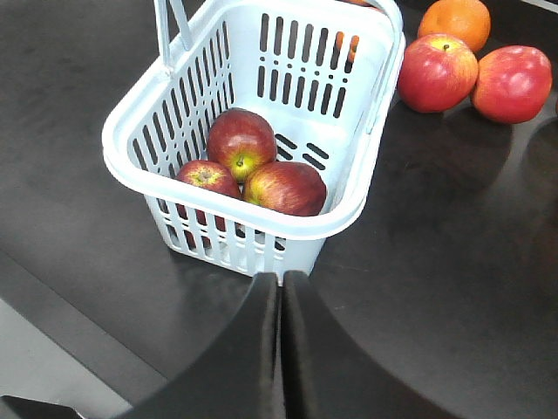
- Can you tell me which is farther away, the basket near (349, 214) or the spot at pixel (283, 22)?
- the spot at pixel (283, 22)
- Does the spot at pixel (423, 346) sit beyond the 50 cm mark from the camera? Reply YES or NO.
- NO
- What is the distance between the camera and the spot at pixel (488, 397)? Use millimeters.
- about 354 mm
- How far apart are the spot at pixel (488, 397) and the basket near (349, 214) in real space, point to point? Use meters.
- about 0.213 m
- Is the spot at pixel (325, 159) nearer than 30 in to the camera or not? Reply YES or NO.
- YES
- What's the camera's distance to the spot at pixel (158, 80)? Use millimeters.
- about 344 mm
